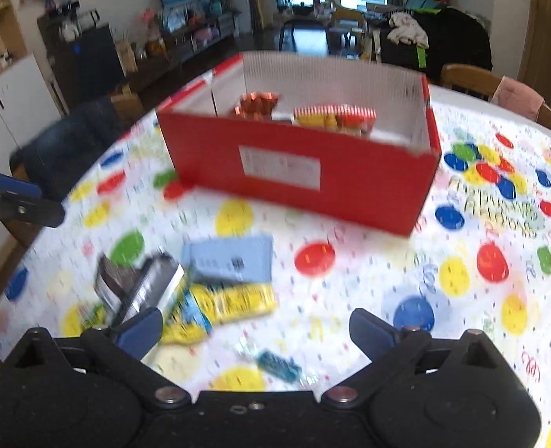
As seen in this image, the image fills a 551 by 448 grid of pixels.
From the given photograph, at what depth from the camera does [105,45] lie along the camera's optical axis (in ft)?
5.70

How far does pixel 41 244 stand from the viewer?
0.32 meters

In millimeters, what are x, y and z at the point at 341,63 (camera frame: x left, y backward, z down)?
(-97, -368, -231)

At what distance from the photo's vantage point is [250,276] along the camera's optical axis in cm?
24.7

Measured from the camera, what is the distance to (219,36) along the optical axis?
3.43 m

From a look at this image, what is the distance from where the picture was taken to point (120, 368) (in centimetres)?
6.0

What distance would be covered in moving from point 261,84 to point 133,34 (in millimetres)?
2997

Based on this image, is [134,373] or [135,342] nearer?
[134,373]

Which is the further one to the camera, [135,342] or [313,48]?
[313,48]

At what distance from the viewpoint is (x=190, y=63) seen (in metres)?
3.03

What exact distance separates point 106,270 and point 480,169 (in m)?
0.49

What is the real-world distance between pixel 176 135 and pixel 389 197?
22.6cm

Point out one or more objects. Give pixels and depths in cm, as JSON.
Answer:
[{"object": "red cardboard box", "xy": [302, 171], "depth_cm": 26.9}, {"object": "yellow pack", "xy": [224, 305], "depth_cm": 23.6}, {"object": "light blue pack", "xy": [230, 258], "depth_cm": 25.8}, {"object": "small blue candy", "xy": [279, 367], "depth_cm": 20.7}]

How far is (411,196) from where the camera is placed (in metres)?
0.24

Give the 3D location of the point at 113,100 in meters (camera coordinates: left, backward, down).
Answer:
(0.391, -0.593, -0.312)

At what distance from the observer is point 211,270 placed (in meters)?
0.25

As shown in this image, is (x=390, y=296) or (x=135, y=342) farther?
(x=390, y=296)

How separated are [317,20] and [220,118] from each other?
3426 millimetres
